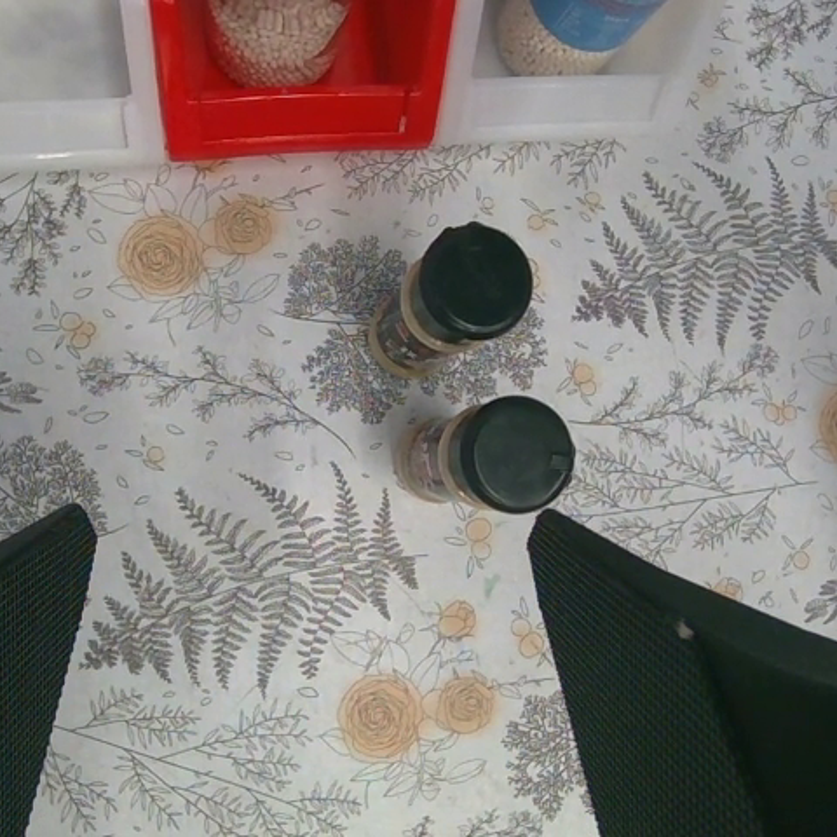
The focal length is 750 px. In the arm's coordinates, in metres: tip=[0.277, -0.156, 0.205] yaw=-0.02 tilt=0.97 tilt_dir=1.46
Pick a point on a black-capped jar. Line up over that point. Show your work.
Black-capped jar: pixel (461, 300)
Going straight down, the gripper lands at: (259, 506)
Offset right in the picture ≈ 0.062 m
Offset up in the picture ≈ 0.072 m
Picture right, in the arm's axes = (cos(yaw), sin(yaw)) = (cos(-0.02), sin(-0.02)) = (1.000, -0.020)
Picture up, in the arm's axes = (-sin(yaw), cos(yaw)) = (0.020, 1.000)
Move = offset right × picture right + offset up × picture up = 0.062 × (1.000, -0.020) + 0.072 × (0.020, 1.000) = (0.063, 0.071) m
Goal = tip + move = (0.277, -0.156) + (0.063, 0.071) = (0.340, -0.085) m
Distance to move = √(0.063² + 0.071²) = 0.095 m
Lined up before the move (within 0.02 m)? 0.095 ≥ 0.02, so no
